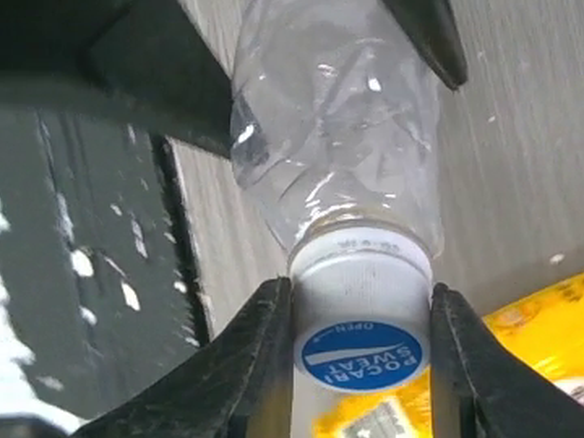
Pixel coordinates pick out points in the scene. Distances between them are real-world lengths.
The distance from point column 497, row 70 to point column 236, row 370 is thirty centimetres.
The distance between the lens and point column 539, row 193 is thirty-five centimetres.
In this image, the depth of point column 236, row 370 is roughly ten centimetres.
